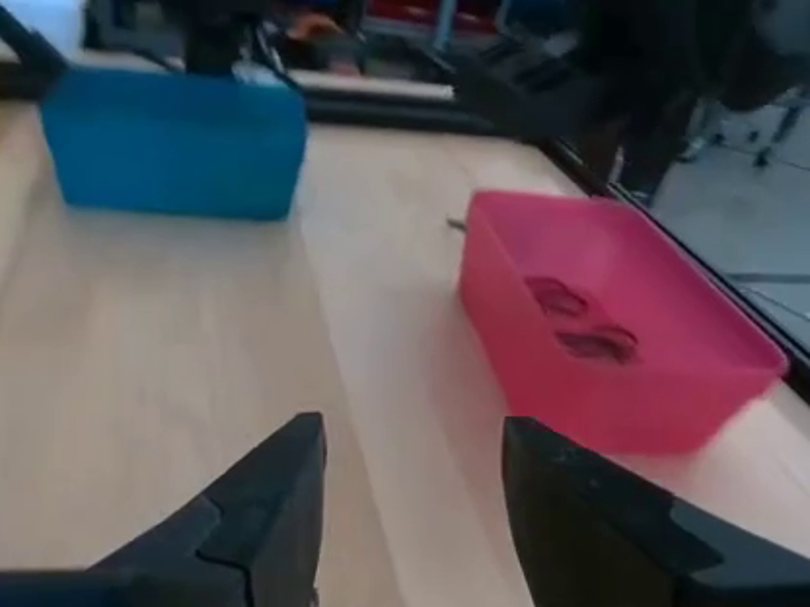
**The red basket at (598, 273): how wide?**
7.7 inches

**How far is the red basket at (598, 273) from the blue basket at (176, 144)?**
12.5 inches

**need width of the blue basket at (176, 144)**
6.8 inches

